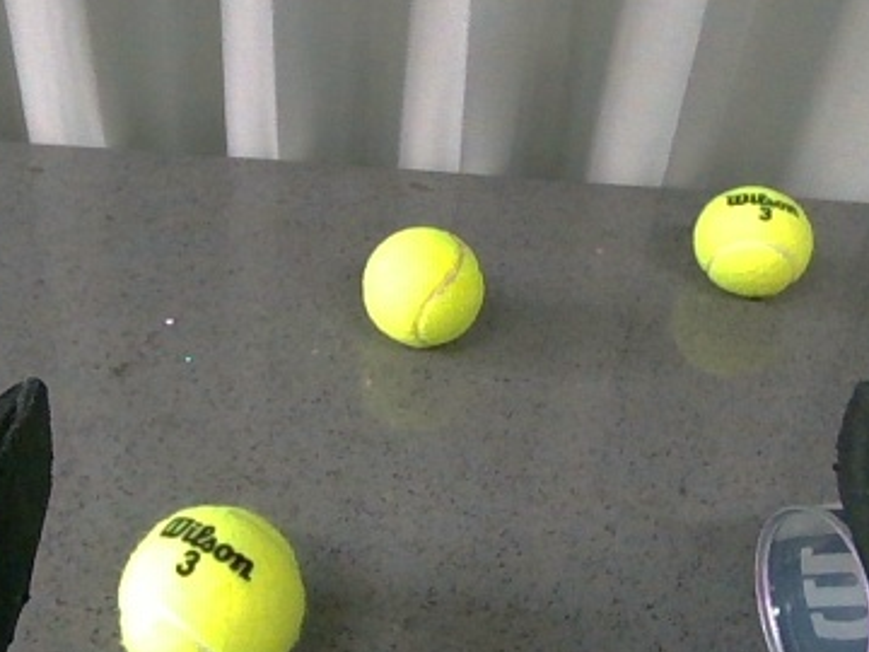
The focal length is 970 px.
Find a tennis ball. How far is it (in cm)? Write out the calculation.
Pixel: (213, 602)
Endpoints: (119, 603), (302, 603)
Apparent size = 302 - 119 = 183 px
Real size ≈ 6.5 cm
Distance from the camera = focal length × real size / apparent size = 970 × 6.5 / 183 = 34.5 cm
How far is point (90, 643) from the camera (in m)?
0.37
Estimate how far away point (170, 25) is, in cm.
69.6
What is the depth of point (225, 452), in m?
0.47
